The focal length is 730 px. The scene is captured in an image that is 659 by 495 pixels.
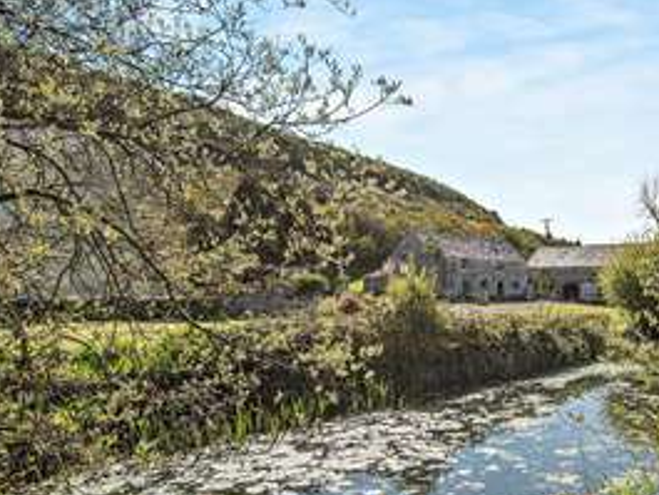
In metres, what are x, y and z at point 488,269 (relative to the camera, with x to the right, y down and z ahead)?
(12.24, 1.72, 54.56)

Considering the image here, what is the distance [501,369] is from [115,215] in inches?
650

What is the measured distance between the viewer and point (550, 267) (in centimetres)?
6077

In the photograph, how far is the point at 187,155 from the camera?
5.08 m

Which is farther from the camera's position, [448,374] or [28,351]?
[448,374]

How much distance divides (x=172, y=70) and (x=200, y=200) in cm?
87

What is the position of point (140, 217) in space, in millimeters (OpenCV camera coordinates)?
(-1249, -181, 5509)

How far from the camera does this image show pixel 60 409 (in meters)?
5.42

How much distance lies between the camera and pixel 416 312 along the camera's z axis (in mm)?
18334

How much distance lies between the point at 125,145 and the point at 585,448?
28.4 feet

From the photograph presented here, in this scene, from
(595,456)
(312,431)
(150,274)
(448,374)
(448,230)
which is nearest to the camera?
(150,274)

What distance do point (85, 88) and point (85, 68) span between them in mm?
124

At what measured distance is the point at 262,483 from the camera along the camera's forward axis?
9717 mm

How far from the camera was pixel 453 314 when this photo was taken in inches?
809

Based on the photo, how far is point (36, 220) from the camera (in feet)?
14.8

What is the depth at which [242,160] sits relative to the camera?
5.21 metres

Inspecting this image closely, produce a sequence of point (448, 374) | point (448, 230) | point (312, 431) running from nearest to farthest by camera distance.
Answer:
point (312, 431) → point (448, 374) → point (448, 230)

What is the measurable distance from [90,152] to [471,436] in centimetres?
891

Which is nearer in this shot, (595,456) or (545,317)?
(595,456)

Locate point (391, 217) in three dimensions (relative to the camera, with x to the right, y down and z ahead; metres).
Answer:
(0.50, -0.22, 5.71)

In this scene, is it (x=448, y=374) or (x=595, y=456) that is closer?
(x=595, y=456)

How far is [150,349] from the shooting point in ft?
17.7

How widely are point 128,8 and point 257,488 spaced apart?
6418 mm
